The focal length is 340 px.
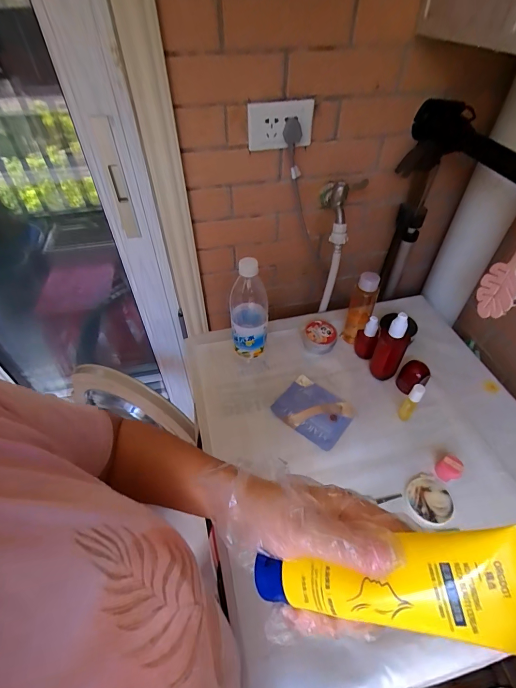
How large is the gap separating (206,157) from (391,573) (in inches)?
27.12

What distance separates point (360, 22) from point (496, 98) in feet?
0.993

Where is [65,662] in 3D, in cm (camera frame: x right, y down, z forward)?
(-9.1, 15.1, 16.3)

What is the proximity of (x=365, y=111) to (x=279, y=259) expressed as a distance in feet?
1.129

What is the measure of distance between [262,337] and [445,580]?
0.492 m

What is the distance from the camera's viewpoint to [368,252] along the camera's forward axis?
0.942 m

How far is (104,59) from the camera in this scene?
492 millimetres

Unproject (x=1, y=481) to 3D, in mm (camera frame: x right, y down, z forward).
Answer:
(-142, 76, 189)

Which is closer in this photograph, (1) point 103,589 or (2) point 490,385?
(1) point 103,589

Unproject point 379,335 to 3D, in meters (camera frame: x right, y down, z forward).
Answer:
(0.233, -0.017, 0.657)

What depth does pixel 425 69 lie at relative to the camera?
62.3 cm

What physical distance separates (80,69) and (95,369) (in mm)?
636

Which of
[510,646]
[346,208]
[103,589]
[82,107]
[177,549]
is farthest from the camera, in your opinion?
[346,208]

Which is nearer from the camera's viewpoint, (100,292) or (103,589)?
(103,589)

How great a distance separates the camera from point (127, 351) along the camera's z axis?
54.55 inches

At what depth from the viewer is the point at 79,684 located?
0.530ft

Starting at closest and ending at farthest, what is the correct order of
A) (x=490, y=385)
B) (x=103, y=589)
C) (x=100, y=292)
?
(x=103, y=589) < (x=490, y=385) < (x=100, y=292)

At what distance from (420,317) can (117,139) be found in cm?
73.3

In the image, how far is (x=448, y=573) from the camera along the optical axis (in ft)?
0.574

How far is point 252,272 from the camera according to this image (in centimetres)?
54.6

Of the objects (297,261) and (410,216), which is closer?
(410,216)

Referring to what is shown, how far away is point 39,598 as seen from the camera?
0.557 feet

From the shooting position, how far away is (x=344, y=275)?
999mm
